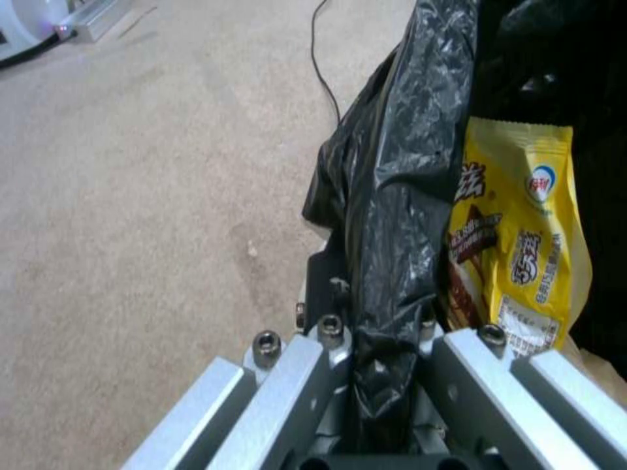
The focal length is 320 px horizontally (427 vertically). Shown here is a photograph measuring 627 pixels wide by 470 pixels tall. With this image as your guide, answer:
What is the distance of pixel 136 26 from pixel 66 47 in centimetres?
22.7

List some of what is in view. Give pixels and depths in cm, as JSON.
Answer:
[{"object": "yellow snack wrapper", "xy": [522, 247], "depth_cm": 19.2}, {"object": "liner", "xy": [392, 195], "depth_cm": 10.8}]

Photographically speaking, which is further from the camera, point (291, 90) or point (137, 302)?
point (291, 90)

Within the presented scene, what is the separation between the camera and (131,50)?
1028 millimetres

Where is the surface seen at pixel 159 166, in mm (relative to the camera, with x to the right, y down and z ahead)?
(-335, -119, 694)

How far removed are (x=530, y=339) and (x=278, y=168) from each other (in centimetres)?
54.0

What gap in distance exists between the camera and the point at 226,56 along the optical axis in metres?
0.961

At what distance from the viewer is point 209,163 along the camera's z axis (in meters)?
0.690

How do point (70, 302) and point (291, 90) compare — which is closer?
point (70, 302)

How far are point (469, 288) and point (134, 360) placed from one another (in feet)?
1.486

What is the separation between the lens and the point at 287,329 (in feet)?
1.560

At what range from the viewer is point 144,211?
62.3cm

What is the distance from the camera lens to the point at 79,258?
567 mm

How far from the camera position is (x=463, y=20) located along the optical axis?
0.115 m

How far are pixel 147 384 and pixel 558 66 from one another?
50.4cm

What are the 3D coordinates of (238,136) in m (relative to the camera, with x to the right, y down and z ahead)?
(-0.173, -0.177, 0.737)

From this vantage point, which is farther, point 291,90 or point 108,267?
point 291,90

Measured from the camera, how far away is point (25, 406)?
0.435 m
